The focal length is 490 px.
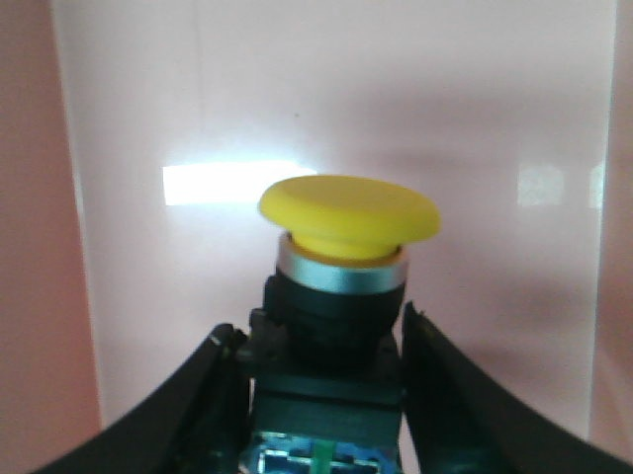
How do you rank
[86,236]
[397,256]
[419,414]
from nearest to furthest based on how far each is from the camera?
[419,414] → [397,256] → [86,236]

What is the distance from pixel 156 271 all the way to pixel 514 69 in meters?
0.166

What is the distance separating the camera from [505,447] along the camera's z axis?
6.4cm

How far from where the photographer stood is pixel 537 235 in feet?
0.648

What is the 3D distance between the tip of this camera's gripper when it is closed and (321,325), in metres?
0.026

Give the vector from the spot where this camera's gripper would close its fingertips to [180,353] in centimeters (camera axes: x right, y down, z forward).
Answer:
(-6.1, 2.4, 9.6)

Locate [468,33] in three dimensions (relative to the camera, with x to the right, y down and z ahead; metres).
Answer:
(0.059, -0.074, 0.188)

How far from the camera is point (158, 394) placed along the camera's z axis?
0.268ft

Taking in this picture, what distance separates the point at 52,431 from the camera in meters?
0.192

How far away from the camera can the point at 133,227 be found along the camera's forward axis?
20.6 cm

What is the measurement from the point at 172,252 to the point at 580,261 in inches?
6.59

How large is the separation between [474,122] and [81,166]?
160 millimetres

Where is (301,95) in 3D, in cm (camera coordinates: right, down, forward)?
(-0.5, -5.2, 19.5)

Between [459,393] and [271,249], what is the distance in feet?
0.438

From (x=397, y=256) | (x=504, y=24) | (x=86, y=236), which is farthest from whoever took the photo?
(x=86, y=236)

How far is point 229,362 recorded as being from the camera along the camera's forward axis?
0.094 meters

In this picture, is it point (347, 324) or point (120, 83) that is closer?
point (347, 324)

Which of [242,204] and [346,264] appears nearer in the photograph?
[346,264]

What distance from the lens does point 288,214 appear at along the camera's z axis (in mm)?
93

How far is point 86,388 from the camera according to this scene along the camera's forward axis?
21.3 centimetres

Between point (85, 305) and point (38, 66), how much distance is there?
0.098 m

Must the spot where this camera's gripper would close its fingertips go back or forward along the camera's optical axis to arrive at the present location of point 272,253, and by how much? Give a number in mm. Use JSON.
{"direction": "forward", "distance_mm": 88}

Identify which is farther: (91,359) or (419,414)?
(91,359)

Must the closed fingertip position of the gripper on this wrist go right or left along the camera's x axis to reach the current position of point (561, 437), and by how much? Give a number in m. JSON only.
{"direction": "right", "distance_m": 0.031}

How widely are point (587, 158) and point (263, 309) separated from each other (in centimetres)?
15.0

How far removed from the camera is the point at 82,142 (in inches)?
7.93

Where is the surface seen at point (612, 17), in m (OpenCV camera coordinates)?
(0.112, -0.078, 0.184)
